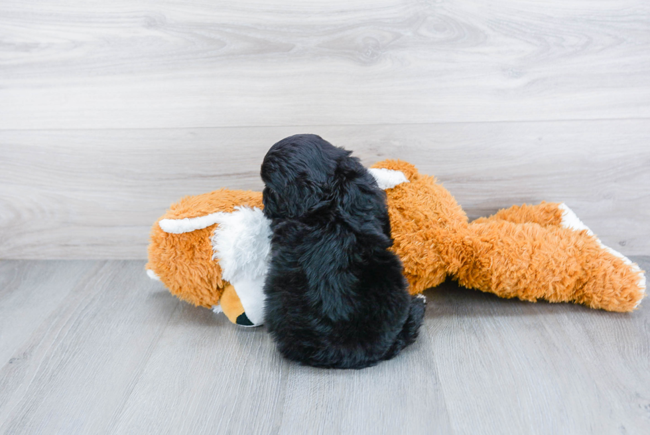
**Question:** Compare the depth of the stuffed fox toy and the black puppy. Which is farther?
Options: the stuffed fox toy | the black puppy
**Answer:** the stuffed fox toy

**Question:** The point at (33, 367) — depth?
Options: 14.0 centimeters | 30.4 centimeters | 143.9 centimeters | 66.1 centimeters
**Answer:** 66.1 centimeters

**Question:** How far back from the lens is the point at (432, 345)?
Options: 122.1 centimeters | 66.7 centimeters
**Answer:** 66.7 centimeters

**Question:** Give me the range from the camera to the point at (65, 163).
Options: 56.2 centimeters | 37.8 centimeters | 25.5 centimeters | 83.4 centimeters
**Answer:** 83.4 centimeters

